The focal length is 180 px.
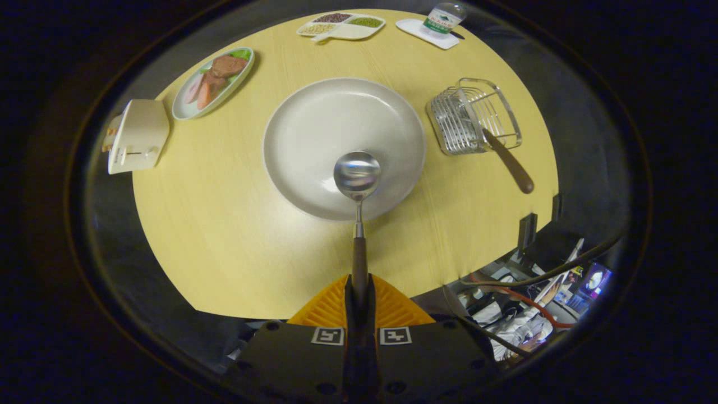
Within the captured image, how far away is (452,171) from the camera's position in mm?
256

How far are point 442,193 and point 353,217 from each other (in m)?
0.145

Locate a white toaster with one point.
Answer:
(137, 134)

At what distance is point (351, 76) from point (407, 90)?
91 millimetres

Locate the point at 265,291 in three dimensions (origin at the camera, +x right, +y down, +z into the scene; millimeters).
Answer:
(-182, 177, 279)

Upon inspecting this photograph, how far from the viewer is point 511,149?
0.254m

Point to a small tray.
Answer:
[414, 28]

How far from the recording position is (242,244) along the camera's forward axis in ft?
0.844

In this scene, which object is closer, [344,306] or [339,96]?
[344,306]

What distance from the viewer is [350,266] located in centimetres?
27.3

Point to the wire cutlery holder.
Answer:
(474, 115)

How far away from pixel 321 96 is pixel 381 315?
0.280 metres

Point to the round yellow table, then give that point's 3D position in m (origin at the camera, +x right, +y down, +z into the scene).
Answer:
[224, 240], at (-0.244, 0.064, 0.255)

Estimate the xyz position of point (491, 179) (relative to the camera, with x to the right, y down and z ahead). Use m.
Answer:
(0.227, -0.061, 0.263)

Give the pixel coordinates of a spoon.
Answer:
[357,182]

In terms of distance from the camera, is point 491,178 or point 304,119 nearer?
point 304,119

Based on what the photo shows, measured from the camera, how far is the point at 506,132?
9.71 inches

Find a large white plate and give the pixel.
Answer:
[303,129]

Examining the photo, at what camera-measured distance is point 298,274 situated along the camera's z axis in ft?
0.898

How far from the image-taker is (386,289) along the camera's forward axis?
0.386ft

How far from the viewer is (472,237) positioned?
0.282 meters

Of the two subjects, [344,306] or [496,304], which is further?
[496,304]

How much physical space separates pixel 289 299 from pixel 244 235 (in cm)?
15.8
